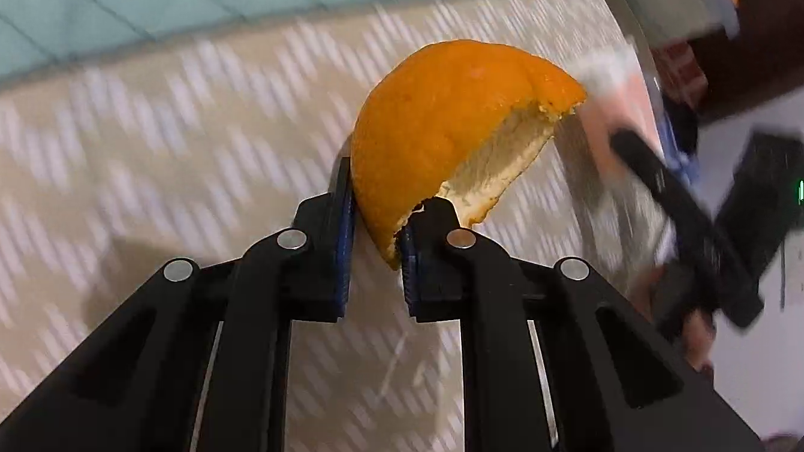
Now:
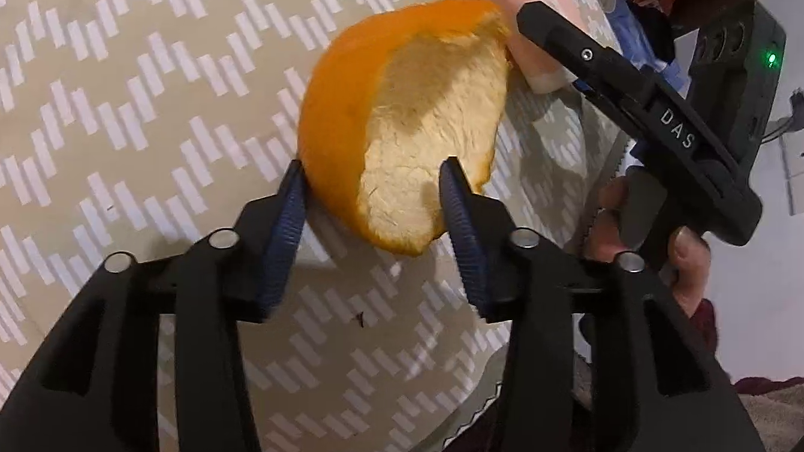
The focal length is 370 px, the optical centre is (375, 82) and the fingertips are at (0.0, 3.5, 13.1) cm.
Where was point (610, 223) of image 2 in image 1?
[646, 299]
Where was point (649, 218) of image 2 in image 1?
[675, 298]
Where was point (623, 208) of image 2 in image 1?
[658, 289]
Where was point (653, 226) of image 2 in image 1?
[676, 304]
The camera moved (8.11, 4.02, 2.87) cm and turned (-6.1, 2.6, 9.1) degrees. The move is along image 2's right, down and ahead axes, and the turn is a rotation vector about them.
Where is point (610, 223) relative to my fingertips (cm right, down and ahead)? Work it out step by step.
Match in image 1: (646, 299)
Lens distortion: too large to triangulate
Depth ≈ 17.5 cm
Right of the camera ≈ 13.9 cm
Down from the camera ≈ 8.4 cm
From the fingertips = (right, down, depth) - fingertips = (13.9, 8.4, 17.5) - (0.0, 3.5, 13.1) = (13.9, 4.9, 4.4) cm
Is that point where the fingertips would close? no
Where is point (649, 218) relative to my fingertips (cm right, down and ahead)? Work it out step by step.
Match in image 1: (675, 298)
Lens distortion: too large to triangulate
Depth ≈ 14.5 cm
Right of the camera ≈ 14.4 cm
Down from the camera ≈ 7.2 cm
From the fingertips = (right, down, depth) - fingertips = (14.4, 7.2, 14.5) - (0.0, 3.5, 13.1) = (14.4, 3.7, 1.4) cm
Is that point where the fingertips would close? no
